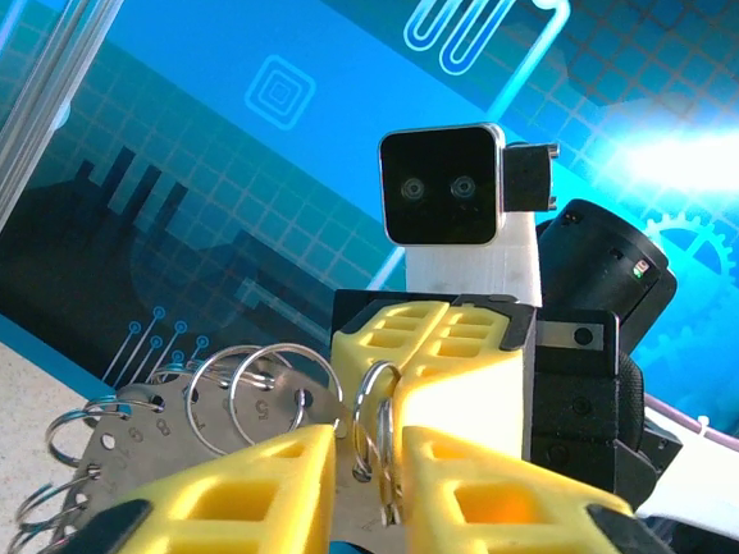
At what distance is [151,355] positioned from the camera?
704mm

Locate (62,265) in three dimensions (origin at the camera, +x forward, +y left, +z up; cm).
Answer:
(69.1, 43.5, 1.6)

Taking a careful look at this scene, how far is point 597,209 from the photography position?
23.6 cm

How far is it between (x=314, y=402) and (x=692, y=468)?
28.8 centimetres

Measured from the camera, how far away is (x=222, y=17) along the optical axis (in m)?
0.624

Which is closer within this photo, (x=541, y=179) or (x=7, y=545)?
(x=541, y=179)

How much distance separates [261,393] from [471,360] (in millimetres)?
52

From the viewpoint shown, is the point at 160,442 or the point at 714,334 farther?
the point at 714,334

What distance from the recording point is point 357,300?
0.189m

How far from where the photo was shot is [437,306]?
157 mm

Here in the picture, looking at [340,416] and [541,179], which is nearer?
[340,416]

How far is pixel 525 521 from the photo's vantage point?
0.068 meters

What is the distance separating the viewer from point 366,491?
11.8 cm

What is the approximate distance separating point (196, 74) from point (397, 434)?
654 millimetres

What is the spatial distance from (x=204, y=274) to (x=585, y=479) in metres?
0.603

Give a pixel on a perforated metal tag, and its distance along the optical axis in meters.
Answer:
(145, 442), 0.133 meters

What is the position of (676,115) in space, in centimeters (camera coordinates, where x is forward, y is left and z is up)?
(61.0, -37.8, 19.9)

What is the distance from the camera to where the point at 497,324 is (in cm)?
14.1
